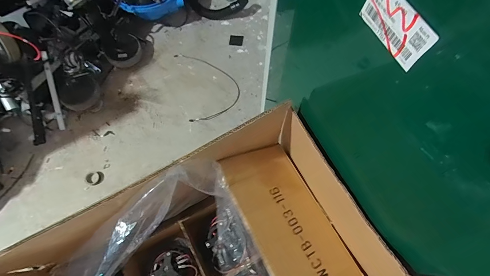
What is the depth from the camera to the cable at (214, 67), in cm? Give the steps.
Edges: (180, 53), (197, 121)
Physical span parallel to the image plane ≈ 29.1 cm
Span in the image = √((197 - 180)² + (121 - 53)²) = 70 px
Focal length ≈ 280 px
Distance from the camera = focal length × physical span / span in the image = 280 × 29.1 / 70 = 116.4 cm
